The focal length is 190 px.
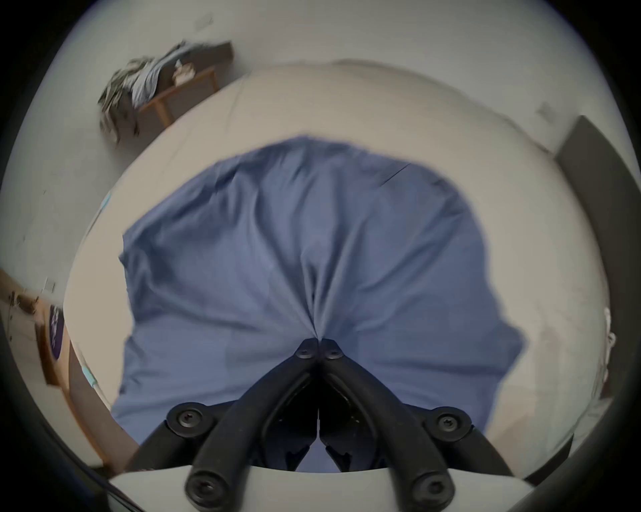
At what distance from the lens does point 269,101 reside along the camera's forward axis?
1.262 feet

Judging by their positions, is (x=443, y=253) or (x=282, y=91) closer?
(x=443, y=253)

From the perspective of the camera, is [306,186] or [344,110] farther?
[344,110]

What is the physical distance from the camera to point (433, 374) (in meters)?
0.14

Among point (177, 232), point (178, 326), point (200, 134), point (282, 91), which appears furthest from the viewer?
point (282, 91)

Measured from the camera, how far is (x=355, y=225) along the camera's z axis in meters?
0.20

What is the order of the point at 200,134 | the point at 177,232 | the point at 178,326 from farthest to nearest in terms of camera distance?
the point at 200,134, the point at 177,232, the point at 178,326

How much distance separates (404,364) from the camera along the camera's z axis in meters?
0.15

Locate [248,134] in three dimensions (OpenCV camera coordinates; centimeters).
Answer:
(-14.2, -24.1, 30.7)

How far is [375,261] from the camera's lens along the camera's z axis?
18.8 cm

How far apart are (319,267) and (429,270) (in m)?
0.12

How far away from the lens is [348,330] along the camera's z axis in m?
0.17

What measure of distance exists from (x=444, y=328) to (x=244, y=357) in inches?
7.91

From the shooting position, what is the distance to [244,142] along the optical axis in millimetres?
293

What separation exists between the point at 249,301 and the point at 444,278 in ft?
0.69

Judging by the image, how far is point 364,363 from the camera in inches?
6.02

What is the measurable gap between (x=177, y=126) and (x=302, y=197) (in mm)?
591

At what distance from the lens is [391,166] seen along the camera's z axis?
24.6 centimetres

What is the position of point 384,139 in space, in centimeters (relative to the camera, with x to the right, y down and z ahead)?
(11.4, -21.0, 28.5)

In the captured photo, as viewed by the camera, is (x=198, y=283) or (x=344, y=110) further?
(x=344, y=110)

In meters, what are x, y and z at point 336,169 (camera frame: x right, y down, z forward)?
(0.020, -0.118, 0.239)

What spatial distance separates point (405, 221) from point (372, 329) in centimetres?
12.5

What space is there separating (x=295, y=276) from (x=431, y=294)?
0.14 metres
